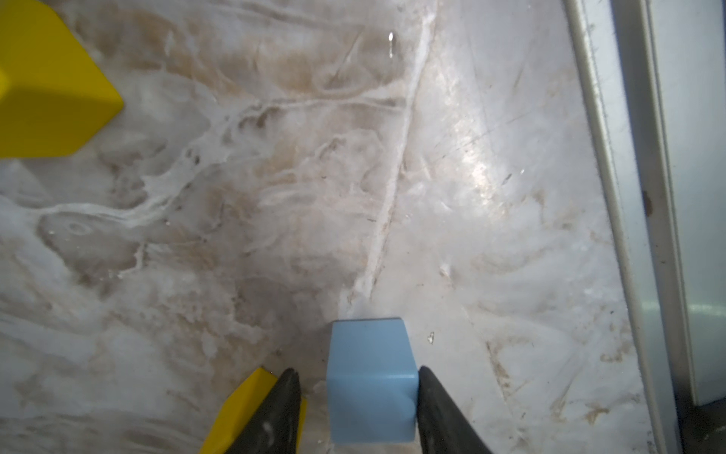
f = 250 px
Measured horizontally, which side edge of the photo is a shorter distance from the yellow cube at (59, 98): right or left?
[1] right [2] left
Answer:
2
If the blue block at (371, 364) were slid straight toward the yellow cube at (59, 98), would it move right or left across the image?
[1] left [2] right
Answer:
1
